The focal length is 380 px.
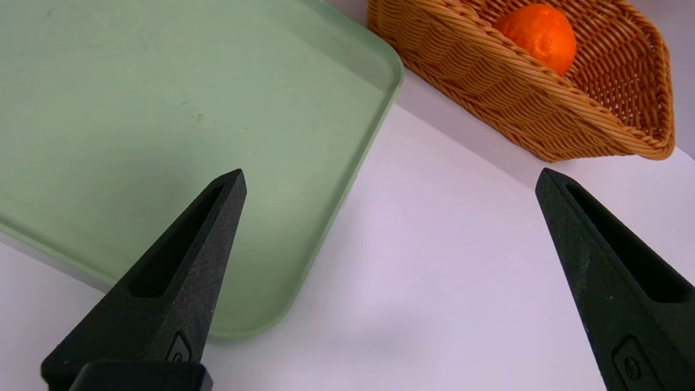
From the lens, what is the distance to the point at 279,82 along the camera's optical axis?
0.944ft

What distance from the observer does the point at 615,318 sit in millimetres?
78

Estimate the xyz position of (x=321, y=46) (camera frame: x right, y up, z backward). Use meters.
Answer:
(-0.021, 0.124, -0.318)

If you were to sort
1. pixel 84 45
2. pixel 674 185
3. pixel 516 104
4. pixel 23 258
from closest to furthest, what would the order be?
pixel 23 258, pixel 84 45, pixel 516 104, pixel 674 185

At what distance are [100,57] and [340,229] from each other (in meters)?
0.189

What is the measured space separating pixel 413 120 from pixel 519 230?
0.128 m

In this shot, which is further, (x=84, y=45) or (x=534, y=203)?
(x=534, y=203)

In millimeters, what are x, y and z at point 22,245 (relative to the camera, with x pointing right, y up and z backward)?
(-162, -25, -193)

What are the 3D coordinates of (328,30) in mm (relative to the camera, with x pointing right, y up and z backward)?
(-17, 141, -328)

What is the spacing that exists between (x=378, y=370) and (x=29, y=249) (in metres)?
0.197

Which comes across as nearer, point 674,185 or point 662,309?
point 662,309

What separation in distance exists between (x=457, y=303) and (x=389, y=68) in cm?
20.1

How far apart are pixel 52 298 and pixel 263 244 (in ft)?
0.347

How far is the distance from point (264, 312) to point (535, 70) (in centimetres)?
23.9

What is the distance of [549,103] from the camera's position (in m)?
0.286

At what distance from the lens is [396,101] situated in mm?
325

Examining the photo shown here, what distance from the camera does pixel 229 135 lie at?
256mm

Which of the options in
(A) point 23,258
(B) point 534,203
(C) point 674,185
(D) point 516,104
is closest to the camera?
(A) point 23,258

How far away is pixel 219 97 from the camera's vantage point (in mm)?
265

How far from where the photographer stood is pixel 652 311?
68 mm

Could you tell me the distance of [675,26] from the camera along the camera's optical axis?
0.377 m

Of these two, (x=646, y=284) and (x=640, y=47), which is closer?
(x=646, y=284)

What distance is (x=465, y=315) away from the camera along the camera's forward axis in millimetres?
264
